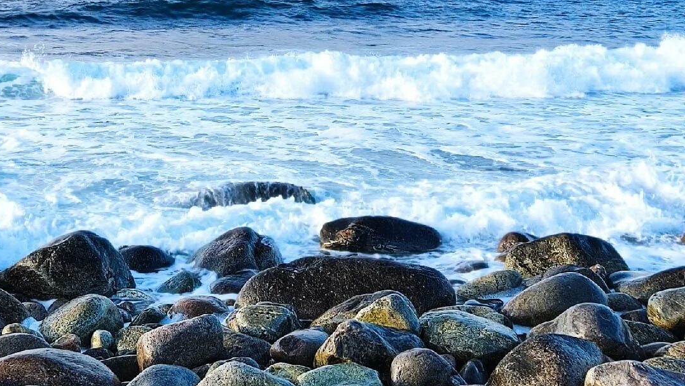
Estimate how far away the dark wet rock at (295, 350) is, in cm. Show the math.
Opposite edges: (271, 345), (321, 345)
Actual span ≈ 31.0 cm
Span in pixels = 321 − 271 = 50 px
Focal length ≈ 830 px
Distance from the camera = focal length × actual span ÷ span in pixels = 830 × 31.0 ÷ 50 = 514.6 cm
